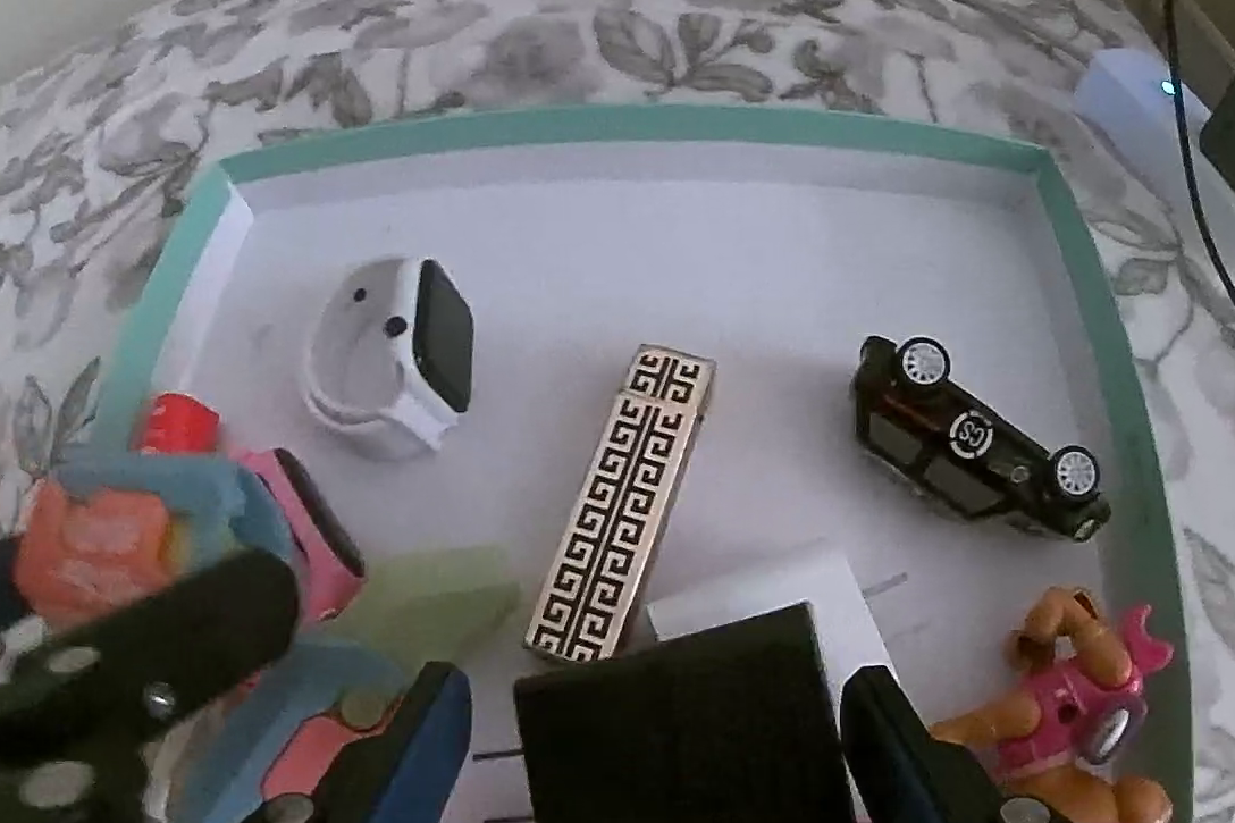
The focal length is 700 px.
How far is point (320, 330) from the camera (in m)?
0.181
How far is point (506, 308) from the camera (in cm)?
20.0
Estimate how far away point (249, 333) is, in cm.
20.5
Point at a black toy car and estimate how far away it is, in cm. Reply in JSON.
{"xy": [923, 423], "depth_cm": 15.1}
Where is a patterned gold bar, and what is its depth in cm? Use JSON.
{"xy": [589, 593], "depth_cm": 15.2}
